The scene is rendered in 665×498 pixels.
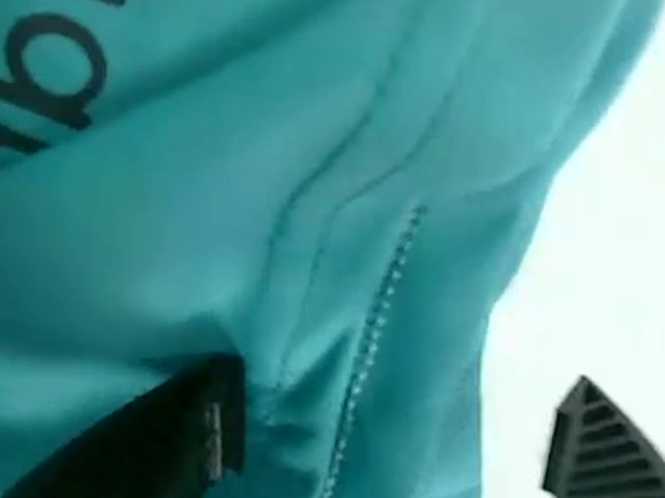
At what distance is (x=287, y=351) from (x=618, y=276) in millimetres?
57

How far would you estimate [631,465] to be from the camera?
10.4cm

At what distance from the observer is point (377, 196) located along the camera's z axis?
0.121 meters

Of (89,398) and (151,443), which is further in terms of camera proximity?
(89,398)

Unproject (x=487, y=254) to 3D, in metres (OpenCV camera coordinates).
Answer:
(0.024, 0.001, 0.125)

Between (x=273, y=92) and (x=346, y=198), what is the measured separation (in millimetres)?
20

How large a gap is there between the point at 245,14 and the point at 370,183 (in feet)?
0.101

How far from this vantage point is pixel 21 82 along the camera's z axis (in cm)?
11.1

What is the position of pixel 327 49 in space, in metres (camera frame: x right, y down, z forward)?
(-0.001, -0.028, 0.112)

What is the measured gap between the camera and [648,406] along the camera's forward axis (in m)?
0.147

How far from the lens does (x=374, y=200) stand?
121 mm

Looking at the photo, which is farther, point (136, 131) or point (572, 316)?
point (572, 316)

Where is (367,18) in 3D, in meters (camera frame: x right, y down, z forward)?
(0.005, -0.032, 0.111)

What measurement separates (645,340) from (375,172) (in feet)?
0.194

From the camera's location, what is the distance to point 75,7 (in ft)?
0.354

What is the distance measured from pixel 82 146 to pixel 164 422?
0.138ft

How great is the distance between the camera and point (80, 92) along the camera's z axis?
11.2 centimetres

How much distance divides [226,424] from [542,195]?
6.1 centimetres

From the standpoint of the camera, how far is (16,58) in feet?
0.360

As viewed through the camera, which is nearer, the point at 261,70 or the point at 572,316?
the point at 261,70

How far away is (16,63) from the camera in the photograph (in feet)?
0.361
